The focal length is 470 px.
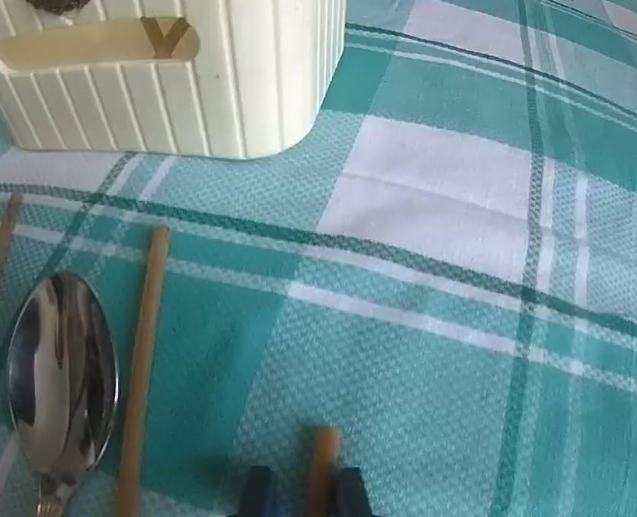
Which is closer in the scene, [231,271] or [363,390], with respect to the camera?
[363,390]

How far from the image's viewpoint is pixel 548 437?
12.6 cm

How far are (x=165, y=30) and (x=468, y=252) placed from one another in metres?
0.132

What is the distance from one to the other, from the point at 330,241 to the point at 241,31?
8.0 centimetres

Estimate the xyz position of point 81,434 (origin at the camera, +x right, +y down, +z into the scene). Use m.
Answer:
(-0.068, 0.048, 0.115)

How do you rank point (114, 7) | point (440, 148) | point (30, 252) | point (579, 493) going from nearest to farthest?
1. point (579, 493)
2. point (114, 7)
3. point (30, 252)
4. point (440, 148)

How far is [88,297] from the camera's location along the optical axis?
12.7 cm

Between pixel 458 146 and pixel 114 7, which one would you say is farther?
pixel 458 146

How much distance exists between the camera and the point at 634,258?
0.557 feet

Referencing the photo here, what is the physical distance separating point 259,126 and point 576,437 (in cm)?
15.9

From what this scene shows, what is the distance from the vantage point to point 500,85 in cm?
23.8

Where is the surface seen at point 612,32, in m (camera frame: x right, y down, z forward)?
(0.258, -0.219, 0.325)

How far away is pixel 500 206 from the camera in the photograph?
0.593ft

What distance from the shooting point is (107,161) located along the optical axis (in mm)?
195

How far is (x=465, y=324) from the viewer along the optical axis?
0.488ft

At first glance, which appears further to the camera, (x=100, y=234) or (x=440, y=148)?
(x=440, y=148)

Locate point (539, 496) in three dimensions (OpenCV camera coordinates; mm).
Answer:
(67, 67, 115)

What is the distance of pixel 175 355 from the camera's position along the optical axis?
140 millimetres

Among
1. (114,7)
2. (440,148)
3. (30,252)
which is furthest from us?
(440,148)

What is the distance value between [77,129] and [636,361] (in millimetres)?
249

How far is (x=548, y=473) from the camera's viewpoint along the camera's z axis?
11.9 cm

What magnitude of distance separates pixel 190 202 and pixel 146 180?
2.5 centimetres

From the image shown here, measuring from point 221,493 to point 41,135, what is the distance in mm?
183
